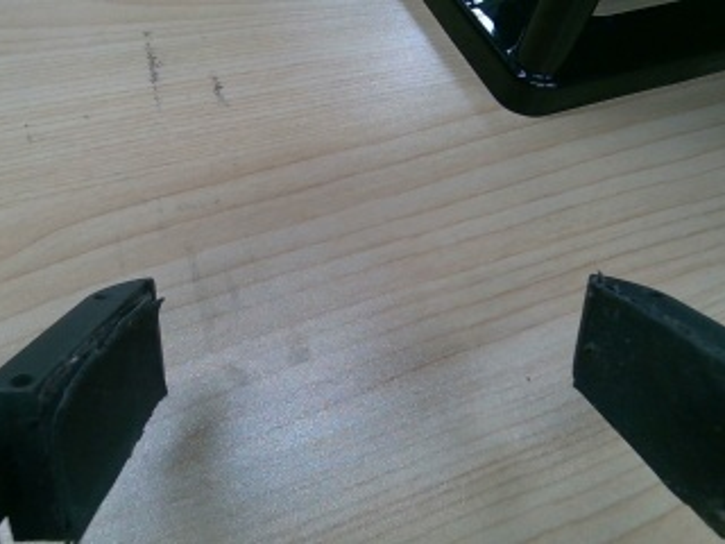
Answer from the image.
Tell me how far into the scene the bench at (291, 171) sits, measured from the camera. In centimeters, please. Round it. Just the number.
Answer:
15
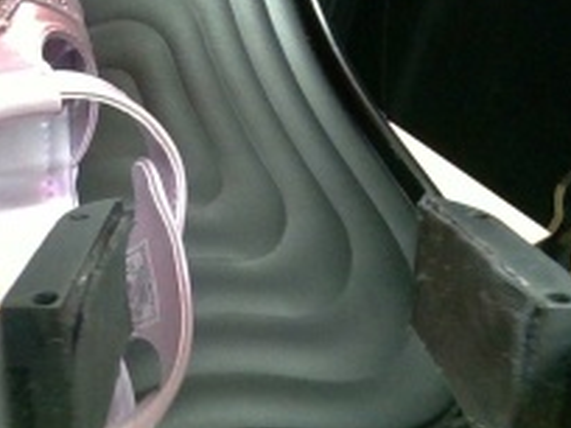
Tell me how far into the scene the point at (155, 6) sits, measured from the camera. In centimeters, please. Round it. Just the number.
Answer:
25
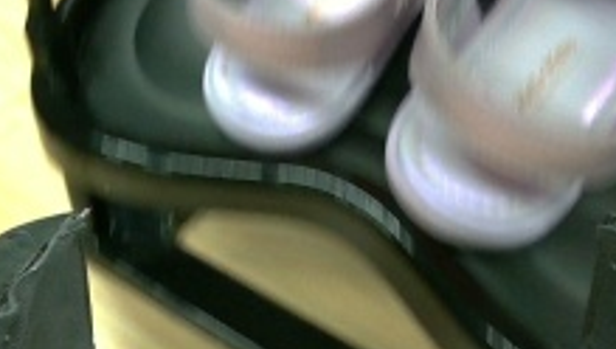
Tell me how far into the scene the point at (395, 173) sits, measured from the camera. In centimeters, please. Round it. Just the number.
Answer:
18
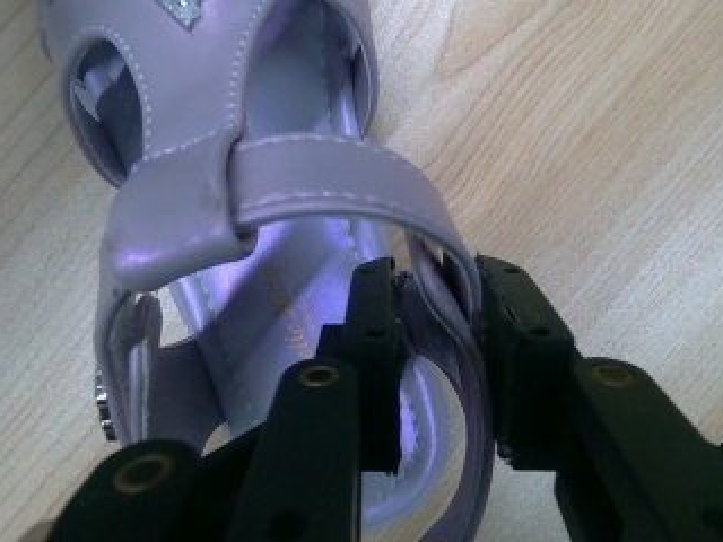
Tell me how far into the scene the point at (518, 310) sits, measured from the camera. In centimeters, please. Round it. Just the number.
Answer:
8
